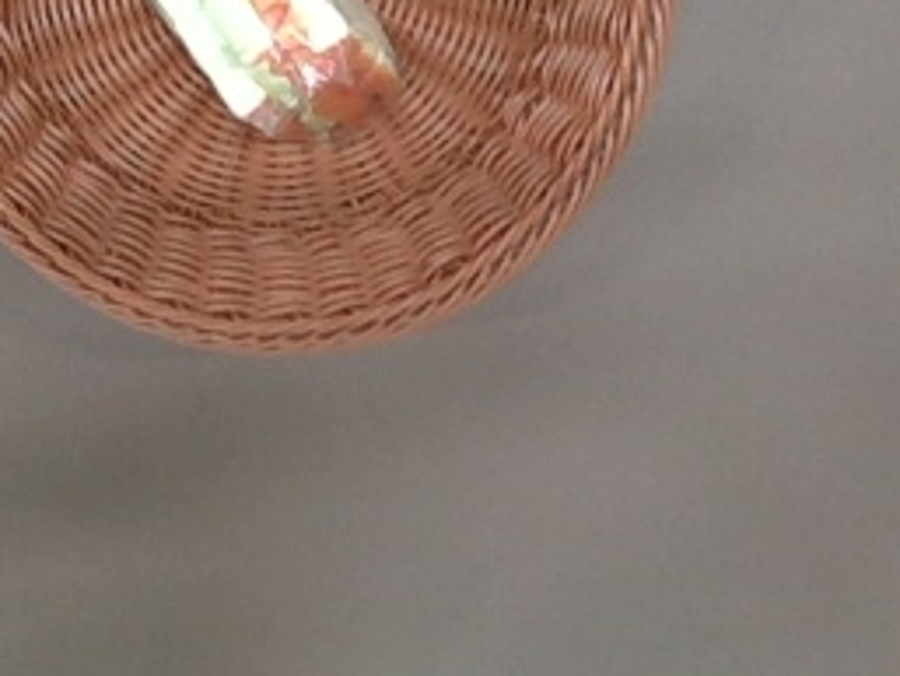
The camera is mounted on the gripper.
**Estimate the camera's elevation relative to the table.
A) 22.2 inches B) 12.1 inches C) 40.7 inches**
A

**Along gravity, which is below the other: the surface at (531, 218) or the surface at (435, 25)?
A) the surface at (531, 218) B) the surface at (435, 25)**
B

